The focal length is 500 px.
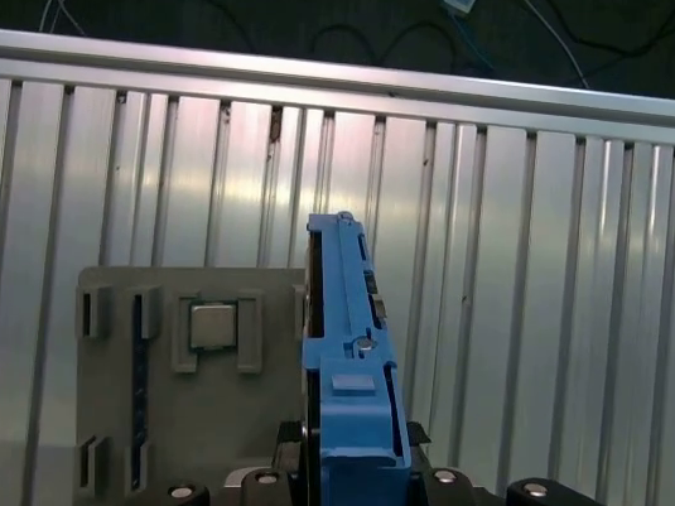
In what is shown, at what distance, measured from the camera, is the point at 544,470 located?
1.286 ft

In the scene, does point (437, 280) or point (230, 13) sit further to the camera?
point (230, 13)

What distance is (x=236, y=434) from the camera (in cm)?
36.7

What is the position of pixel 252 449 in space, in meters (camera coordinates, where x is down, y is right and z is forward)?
(0.146, -0.063, 0.367)

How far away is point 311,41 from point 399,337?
3.405 ft

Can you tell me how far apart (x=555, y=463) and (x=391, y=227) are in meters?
0.224

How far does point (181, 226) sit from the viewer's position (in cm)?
37.4

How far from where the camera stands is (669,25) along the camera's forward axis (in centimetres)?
131.6

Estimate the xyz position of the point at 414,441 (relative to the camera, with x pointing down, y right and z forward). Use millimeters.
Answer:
(50, 21, 135)

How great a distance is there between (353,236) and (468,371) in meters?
0.222

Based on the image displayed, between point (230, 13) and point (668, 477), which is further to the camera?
point (230, 13)

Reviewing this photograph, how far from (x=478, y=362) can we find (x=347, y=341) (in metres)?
0.268

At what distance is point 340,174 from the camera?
38.6cm

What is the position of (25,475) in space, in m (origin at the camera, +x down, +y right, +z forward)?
(0.167, -0.234, 0.362)

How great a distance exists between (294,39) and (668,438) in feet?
3.701

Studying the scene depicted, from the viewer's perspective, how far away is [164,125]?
0.377 m

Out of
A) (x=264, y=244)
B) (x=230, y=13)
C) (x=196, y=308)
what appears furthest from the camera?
(x=230, y=13)

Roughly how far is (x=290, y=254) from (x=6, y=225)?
217mm

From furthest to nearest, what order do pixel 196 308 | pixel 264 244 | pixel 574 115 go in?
1. pixel 574 115
2. pixel 264 244
3. pixel 196 308

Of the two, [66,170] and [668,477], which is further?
[668,477]

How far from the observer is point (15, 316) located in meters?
0.364

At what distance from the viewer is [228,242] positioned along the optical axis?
0.377 m

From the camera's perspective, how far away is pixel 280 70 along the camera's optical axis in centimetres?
38.2
